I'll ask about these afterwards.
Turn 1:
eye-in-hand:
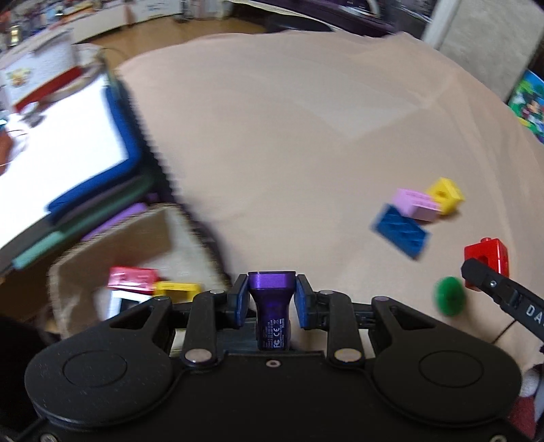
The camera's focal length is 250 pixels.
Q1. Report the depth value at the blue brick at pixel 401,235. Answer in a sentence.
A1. The blue brick at pixel 401,235 lies at roughly 0.252 m from the camera.

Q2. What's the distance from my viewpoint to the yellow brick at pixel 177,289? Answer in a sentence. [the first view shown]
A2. Measured from the camera, the yellow brick at pixel 177,289 is 0.307 m away.

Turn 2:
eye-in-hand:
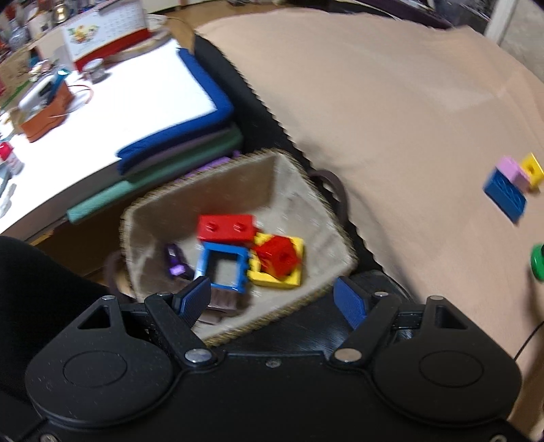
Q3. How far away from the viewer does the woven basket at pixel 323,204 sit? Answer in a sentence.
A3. Looking through the camera, the woven basket at pixel 323,204 is about 0.284 m away.

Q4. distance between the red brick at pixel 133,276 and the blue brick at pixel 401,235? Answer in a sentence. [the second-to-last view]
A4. The actual distance between the red brick at pixel 133,276 and the blue brick at pixel 401,235 is close to 0.349 m.

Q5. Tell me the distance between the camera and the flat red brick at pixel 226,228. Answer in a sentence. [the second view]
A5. Looking through the camera, the flat red brick at pixel 226,228 is about 0.316 m away.

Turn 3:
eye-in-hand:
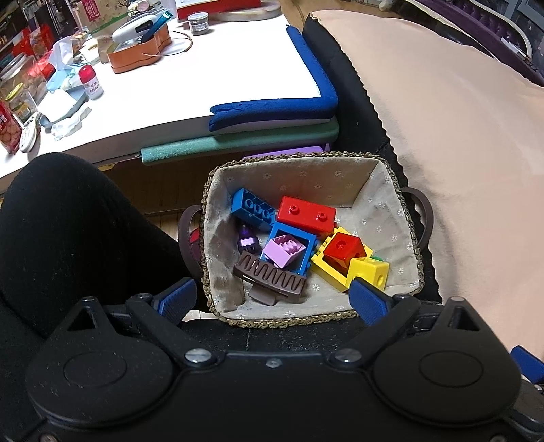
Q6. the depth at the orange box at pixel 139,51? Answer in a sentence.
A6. The depth of the orange box at pixel 139,51 is 0.405 m.

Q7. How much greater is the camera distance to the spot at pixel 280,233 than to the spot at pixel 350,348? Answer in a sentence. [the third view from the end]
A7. The additional distance from the camera to the spot at pixel 280,233, beyond the spot at pixel 350,348, is 0.211 m.

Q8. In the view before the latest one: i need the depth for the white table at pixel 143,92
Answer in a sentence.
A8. The depth at the white table at pixel 143,92 is 0.430 m.

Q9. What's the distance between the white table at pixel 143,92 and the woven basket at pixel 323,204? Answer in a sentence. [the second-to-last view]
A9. Measured point to point, the white table at pixel 143,92 and the woven basket at pixel 323,204 are 0.442 m apart.

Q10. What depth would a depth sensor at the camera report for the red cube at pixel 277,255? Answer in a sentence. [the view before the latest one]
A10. The depth at the red cube at pixel 277,255 is 0.285 m.

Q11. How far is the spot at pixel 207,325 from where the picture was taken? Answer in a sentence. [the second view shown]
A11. In camera coordinates, the spot at pixel 207,325 has a depth of 0.283 m.

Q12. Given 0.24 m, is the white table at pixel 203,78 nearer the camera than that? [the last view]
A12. No.

